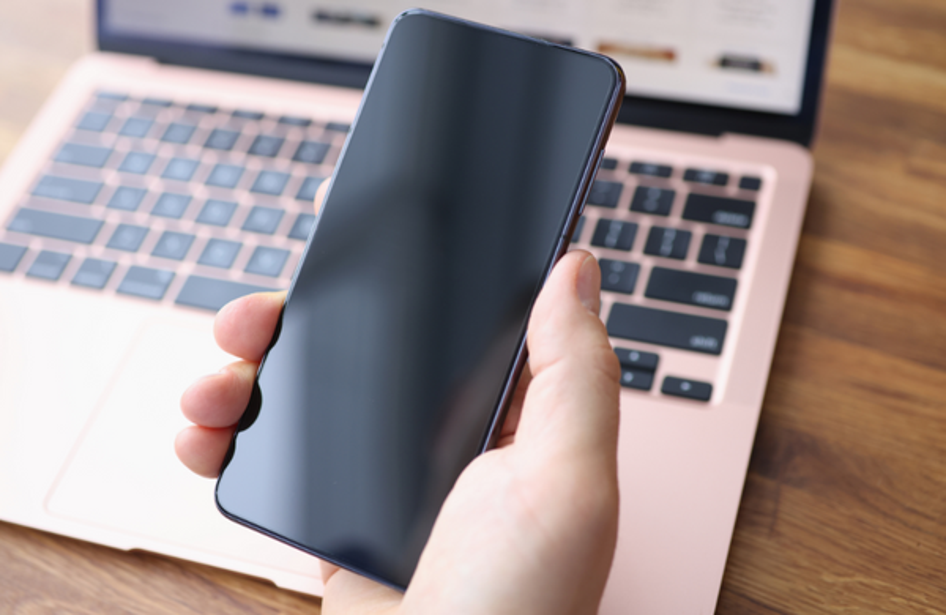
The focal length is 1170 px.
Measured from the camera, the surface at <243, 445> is 13.6 in away.
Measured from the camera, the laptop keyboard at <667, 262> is 16.0 in away.
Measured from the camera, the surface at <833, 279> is 16.2 in away.
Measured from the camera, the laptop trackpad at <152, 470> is 14.8 in away.
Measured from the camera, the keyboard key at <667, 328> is 15.3 in away.
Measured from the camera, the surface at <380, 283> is 13.7 in away.
